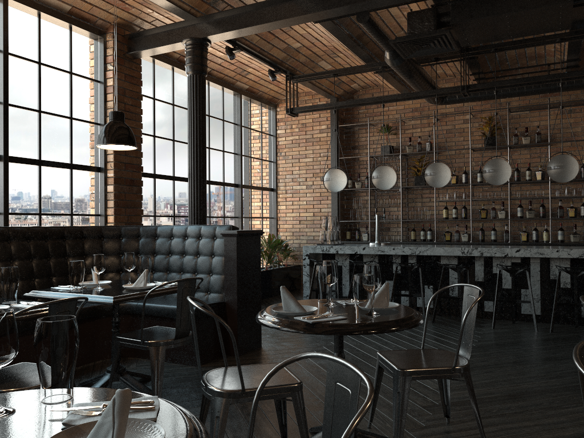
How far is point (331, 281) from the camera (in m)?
2.734
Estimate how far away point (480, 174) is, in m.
8.140
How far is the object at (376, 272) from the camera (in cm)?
247.7
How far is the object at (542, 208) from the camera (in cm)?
776.2
